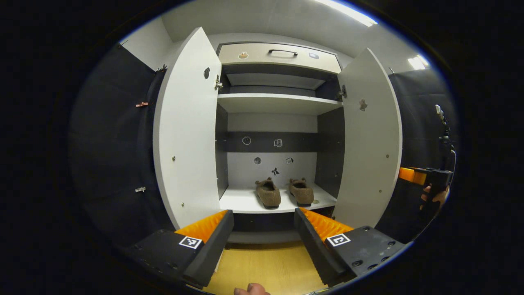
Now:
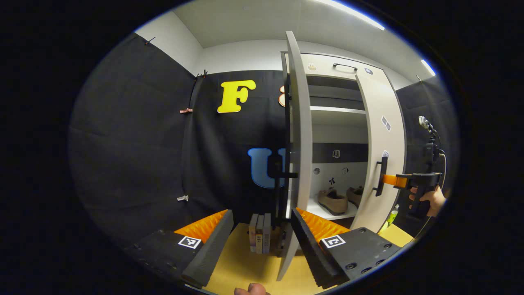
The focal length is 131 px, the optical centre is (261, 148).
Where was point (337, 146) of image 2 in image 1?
[278, 134]
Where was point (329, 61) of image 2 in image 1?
[267, 47]
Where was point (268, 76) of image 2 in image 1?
hidden
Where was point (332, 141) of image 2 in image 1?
[273, 130]
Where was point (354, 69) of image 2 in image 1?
[294, 53]
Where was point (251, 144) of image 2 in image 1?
hidden
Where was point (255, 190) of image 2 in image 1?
hidden
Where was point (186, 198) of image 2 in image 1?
[143, 189]
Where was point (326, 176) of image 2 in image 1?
[267, 166]
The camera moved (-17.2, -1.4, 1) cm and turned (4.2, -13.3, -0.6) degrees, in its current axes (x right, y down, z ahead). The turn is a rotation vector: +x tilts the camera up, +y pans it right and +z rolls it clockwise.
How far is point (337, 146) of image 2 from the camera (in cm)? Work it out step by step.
Match in image 1: (278, 134)
Lens distortion: too large to triangulate
Estimated depth ≈ 63.2 cm
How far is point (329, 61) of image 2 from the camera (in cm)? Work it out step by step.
Match in image 1: (267, 47)
Lens distortion: too large to triangulate
Estimated depth ≈ 38.2 cm
